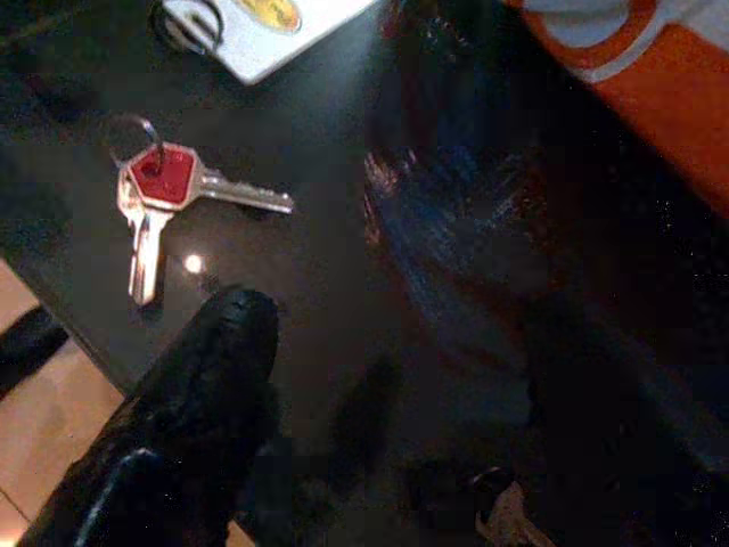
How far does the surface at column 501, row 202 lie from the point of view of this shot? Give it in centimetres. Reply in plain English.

About 18.8cm.

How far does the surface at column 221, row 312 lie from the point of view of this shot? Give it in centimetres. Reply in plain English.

About 8.4cm.

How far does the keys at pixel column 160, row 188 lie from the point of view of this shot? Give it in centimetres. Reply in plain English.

About 14.0cm.

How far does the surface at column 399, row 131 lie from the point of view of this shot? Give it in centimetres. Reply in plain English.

About 18.3cm.

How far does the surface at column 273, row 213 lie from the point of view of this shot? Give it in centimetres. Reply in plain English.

About 15.7cm.

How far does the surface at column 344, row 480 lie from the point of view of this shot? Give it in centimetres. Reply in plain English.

About 13.7cm.

